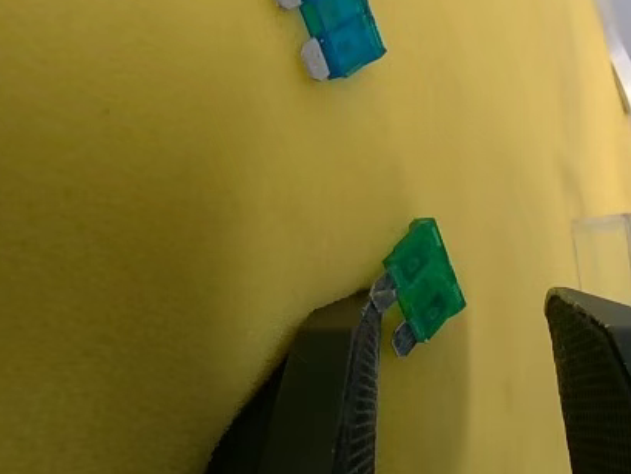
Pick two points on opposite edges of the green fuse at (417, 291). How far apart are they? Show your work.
True size ≈ 1.7 cm
Edge pixels: (398, 240), (434, 336)
Size in pixels = √((434 − 398)² + (336 − 240)²) = 103 px
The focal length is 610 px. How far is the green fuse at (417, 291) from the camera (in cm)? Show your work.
Distance from the camera = focal length × true size / size in pixels = 610 × 1.7 / 103 = 10.1 cm
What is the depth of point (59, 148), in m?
0.051
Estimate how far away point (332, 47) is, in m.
0.088
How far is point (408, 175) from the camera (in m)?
0.111
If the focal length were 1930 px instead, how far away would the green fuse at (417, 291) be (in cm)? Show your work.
Distance from the camera = focal length × true size / size in pixels = 1930 × 1.7 / 103 = 31.9 cm
